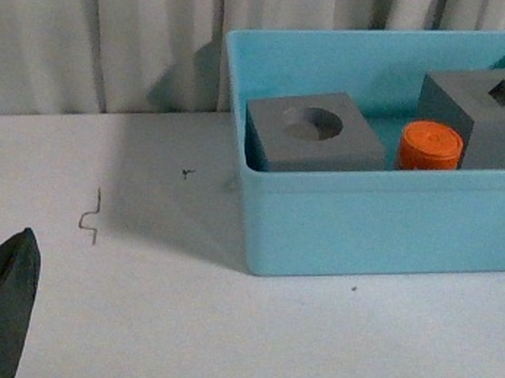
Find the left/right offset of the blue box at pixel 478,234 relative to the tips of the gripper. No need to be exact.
18 centimetres to the right
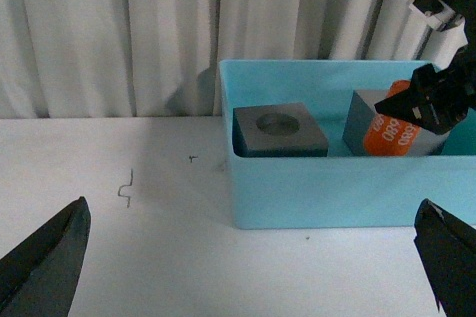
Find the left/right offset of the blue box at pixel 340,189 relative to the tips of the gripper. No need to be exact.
12 centimetres to the right
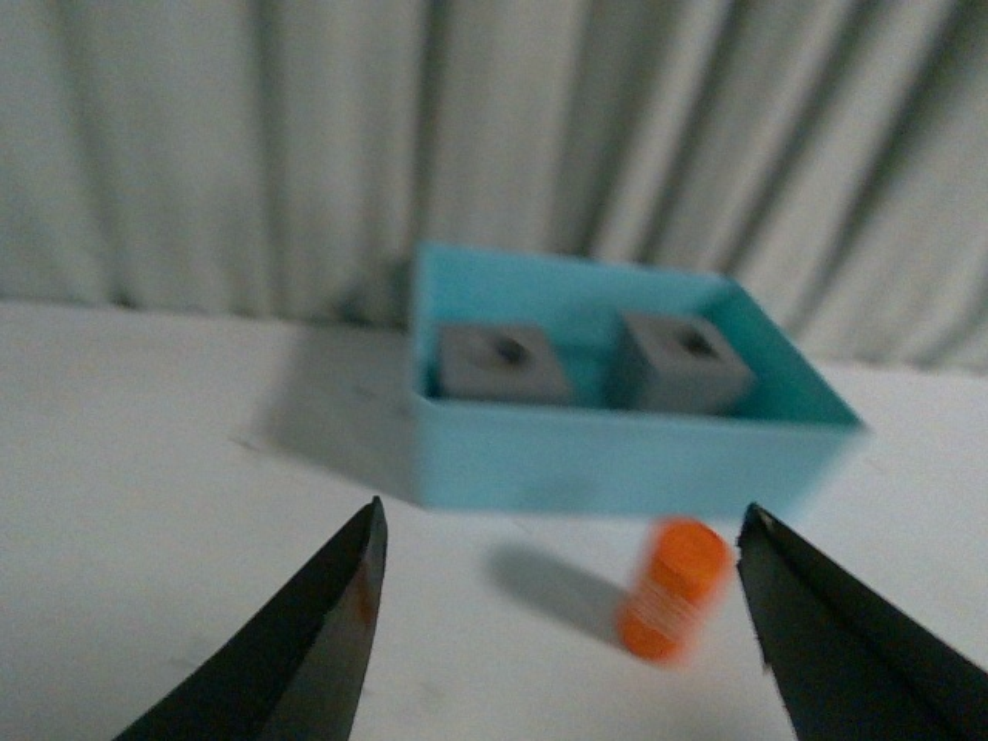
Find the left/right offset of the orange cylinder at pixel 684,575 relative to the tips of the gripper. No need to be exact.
9 centimetres to the right
